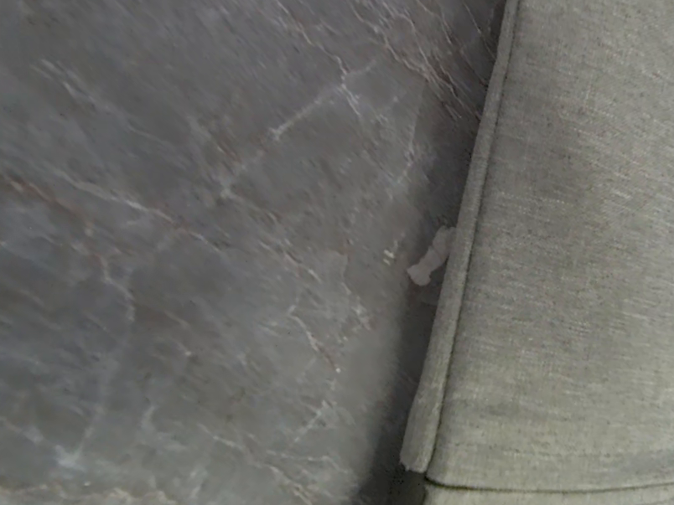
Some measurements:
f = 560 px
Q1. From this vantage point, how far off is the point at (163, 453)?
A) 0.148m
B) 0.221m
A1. A)

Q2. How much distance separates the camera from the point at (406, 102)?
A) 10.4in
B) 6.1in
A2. B)

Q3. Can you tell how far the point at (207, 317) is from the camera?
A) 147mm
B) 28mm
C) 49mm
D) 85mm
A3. A)

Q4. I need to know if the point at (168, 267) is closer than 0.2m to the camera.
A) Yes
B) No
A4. A)

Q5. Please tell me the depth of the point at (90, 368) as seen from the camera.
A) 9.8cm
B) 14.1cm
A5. B)

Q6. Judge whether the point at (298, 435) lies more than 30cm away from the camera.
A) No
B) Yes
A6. A)

